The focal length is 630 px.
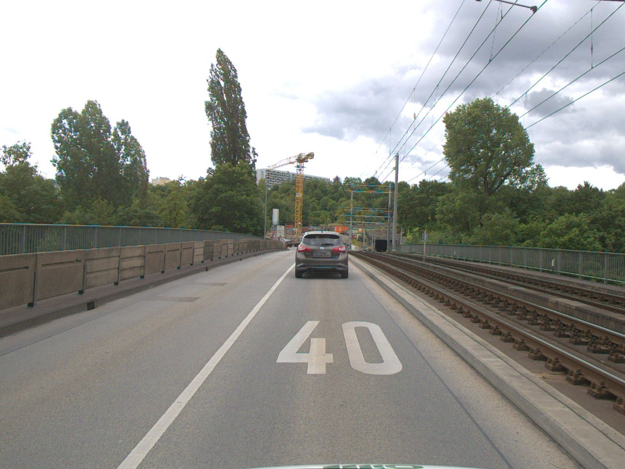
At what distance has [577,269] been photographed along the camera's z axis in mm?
23286

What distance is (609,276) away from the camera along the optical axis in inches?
816

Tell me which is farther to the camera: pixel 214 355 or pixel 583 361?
pixel 214 355

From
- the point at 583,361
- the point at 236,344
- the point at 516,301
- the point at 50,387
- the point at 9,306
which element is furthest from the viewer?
the point at 516,301

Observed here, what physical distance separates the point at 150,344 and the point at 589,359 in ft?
19.0

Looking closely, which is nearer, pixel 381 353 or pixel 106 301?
pixel 381 353

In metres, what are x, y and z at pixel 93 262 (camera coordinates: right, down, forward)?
(-4.40, 0.54, 12.89)

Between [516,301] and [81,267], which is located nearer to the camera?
[81,267]

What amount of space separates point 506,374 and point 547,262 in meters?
21.8

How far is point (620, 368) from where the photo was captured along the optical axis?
7.68 m

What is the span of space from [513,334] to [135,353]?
5.43 metres

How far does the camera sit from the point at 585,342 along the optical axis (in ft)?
30.5

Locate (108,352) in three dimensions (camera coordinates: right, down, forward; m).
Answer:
(-2.44, 1.34, 7.66)

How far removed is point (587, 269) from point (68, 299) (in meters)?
17.9

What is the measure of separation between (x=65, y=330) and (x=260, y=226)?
70545mm

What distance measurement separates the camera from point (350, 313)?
38.3 ft

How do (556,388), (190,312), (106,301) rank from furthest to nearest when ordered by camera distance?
(106,301), (190,312), (556,388)

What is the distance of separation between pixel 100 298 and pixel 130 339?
157 inches

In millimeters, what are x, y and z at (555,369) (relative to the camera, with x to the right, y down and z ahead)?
(2864, 1521, 7326)

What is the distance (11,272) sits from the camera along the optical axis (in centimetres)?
950

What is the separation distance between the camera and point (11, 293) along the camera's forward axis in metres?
9.53

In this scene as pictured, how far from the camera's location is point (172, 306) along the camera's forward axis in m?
12.3

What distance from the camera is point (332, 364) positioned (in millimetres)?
7181
